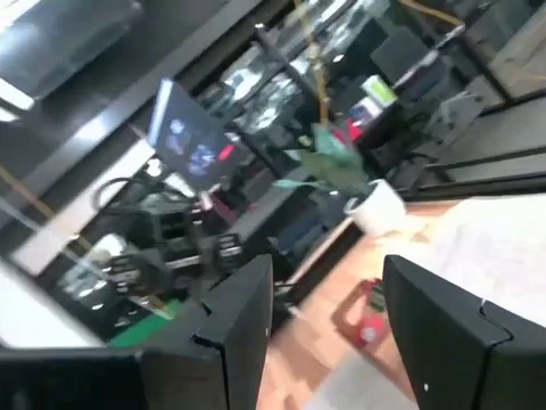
Taking 2m as the threshold, is the surface at x=36, y=171 beyond it from the camera?
Yes

What's the distance to the surface at x=142, y=48 from the camera position?
3.13m

I need the depth offset of the surface at x=311, y=114 relative to the surface at x=18, y=236, please.
0.62m

